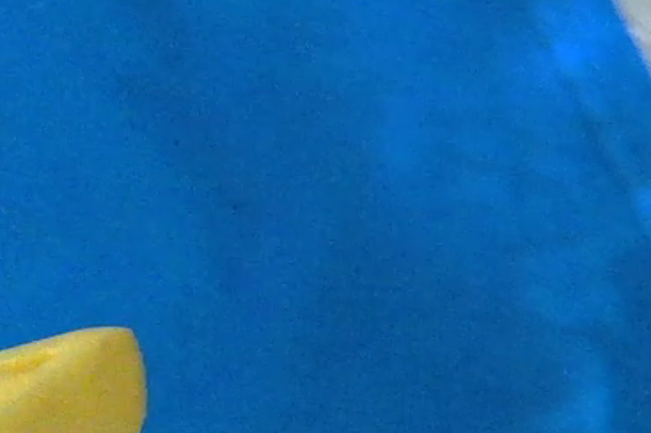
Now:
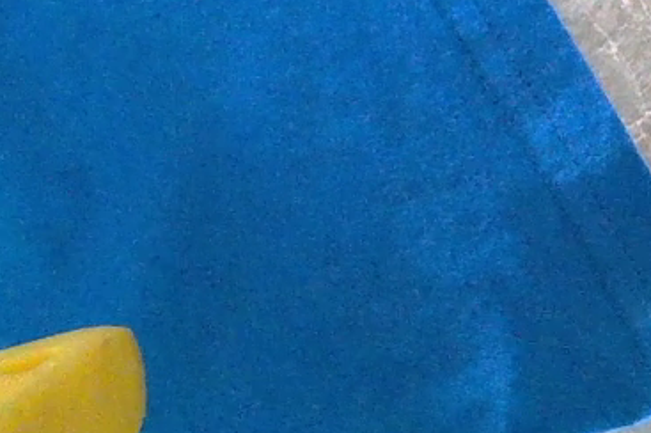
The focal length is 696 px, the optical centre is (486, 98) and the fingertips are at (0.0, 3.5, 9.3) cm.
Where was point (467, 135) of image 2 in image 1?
[583, 199]
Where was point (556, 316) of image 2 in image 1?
[649, 363]
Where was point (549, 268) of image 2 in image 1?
[646, 321]
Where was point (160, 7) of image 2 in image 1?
[329, 71]
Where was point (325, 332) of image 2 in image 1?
[449, 361]
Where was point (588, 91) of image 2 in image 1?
out of view
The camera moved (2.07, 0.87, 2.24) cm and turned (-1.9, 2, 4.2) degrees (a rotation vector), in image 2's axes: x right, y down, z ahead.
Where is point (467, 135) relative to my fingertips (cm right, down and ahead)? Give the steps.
Match in image 1: (583, 199)
Lens distortion: small
With the camera's turn undone = (583, 199) rotated by (1.9, -2, -4.2) degrees = (564, 169)
Disparity in x = 564 − 467 = 97 px
Pixels from centre = 564 − 486 = 78 px
Depth = (focal length × move right − pixels from centre × move ahead) ÷ disparity = (696 × 2.07 − 78 × 2.24) ÷ 97 = (1440.72 − 174.72) ÷ 97 = 1266 ÷ 97 = 13.1 cm
Right of the camera = (x − centre x) × depth ÷ focal length = (467 − 486) × 13.1 ÷ 696 = -0.4 cm
Down from the camera = (y − centre y) × depth ÷ focal length = (135 − 98) × 13.1 ÷ 696 = 0.7 cm
Offset = (right, down, depth) − fingertips = (-0.4, 0.7, 13.1) − (0.0, 3.5, 9.3) = (-0.4, -2.8, 3.8) cm
If I closed now, would that point be between the fingertips? no
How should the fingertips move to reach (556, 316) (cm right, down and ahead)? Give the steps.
Match in image 1: (649, 363)
Lens distortion: small
With the camera's turn undone = (649, 363) rotated by (1.9, -2, -4.2) degrees = (640, 323)
Disparity in x = 640 − 556 = 84 px
Pixels from centre = 640 − 486 = 154 px
Depth = (focal length × move right − pixels from centre × move ahead) ÷ disparity = (696 × 2.07 − 154 × 2.24) ÷ 84 = (1440.72 − 344.96) ÷ 84 = 1095.76 ÷ 84 = 13.0 cm
Right of the camera = (x − centre x) × depth ÷ focal length = (556 − 486) × 13.0 ÷ 696 = 1.3 cm
Down from the camera = (y − centre y) × depth ÷ focal length = (316 − 98) × 13.0 ÷ 696 = 4.1 cm
Offset = (right, down, depth) − fingertips = (1.3, 4.1, 13.0) − (0.0, 3.5, 9.3) = (1.3, 0.6, 3.7) cm
If I closed now, would that point be between the fingertips? no
